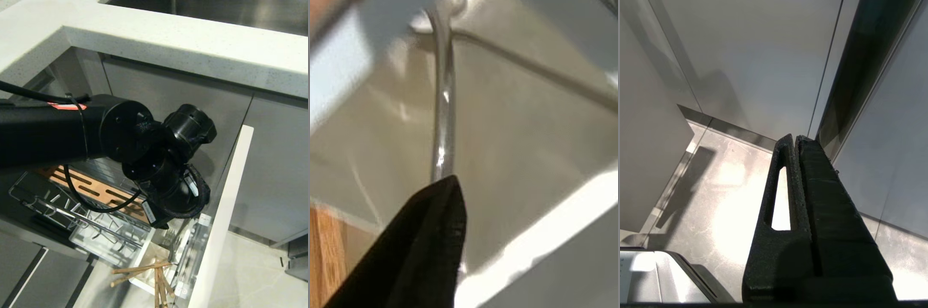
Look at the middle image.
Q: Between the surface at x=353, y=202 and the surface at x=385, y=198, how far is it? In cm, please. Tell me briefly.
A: The distance is about 1.2 cm.
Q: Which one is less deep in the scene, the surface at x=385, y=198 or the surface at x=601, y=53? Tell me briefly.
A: The surface at x=601, y=53 is closer to the camera.
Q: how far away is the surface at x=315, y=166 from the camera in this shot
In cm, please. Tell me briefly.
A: Looks like 17.9 cm.
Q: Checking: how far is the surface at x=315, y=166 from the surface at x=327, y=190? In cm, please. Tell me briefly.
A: roughly 0.7 cm
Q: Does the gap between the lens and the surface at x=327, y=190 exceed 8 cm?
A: Yep
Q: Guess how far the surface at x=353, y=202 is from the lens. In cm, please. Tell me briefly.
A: That's 18.3 cm.
